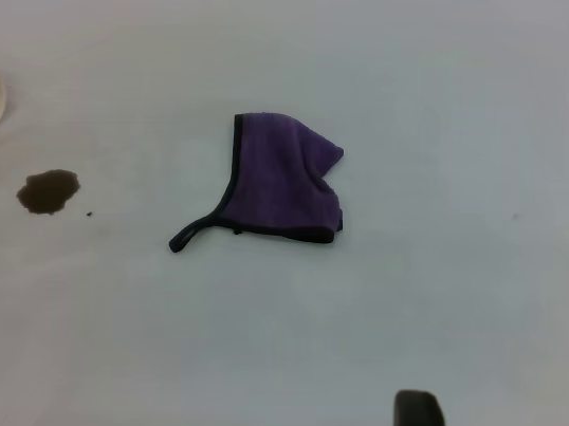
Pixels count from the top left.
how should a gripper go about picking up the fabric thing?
pinch a raised fold or a bit of the edge and lift it gently, since it's soft and will droop.
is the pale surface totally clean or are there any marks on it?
it's mostly plain, but there's a dark brown blotch on the left with a small dark speck near it.
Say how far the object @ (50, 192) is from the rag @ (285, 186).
211 millimeters
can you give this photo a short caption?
a purple cloth with black edging lying on a pale surface.
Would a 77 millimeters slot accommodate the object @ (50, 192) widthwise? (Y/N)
Y
